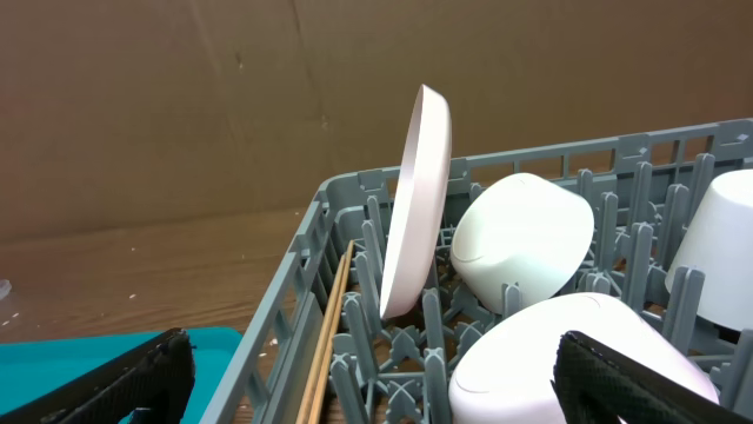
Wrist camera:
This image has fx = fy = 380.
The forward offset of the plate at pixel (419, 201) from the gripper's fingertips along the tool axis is 5 inches.
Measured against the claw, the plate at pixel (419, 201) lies right.
